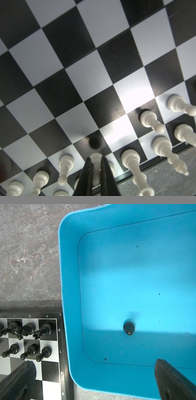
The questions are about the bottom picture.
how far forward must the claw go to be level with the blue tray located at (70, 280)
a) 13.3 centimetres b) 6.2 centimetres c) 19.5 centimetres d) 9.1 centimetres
d
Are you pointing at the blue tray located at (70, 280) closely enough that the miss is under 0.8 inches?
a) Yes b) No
b
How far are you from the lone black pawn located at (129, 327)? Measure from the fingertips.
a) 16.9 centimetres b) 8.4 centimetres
b
